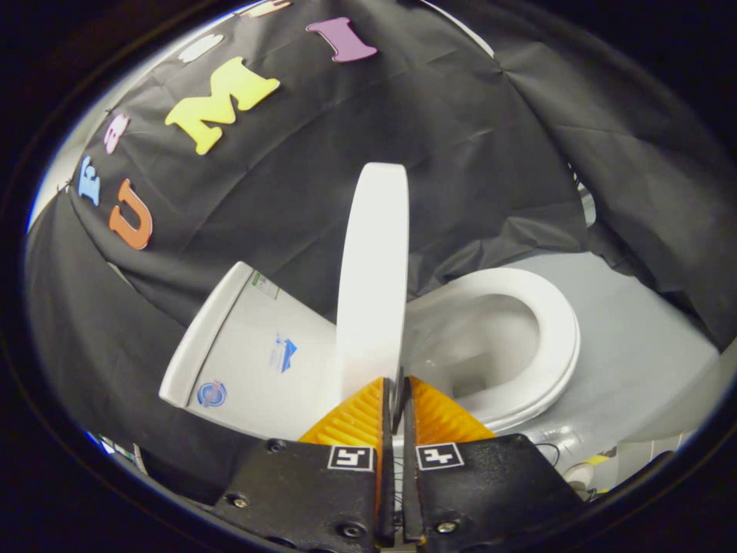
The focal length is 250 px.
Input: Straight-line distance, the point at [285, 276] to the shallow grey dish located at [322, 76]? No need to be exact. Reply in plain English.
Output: This photo doesn't show any shallow grey dish.
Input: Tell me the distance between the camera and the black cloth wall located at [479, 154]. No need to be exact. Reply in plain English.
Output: Approximately 0.75 m.
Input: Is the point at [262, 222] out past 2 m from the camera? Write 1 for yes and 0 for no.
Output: 0
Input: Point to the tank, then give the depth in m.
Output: [249, 353], 0.39 m
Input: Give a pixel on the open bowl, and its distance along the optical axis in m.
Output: [487, 338], 0.47 m
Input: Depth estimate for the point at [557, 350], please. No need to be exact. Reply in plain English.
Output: I'd estimate 0.26 m.
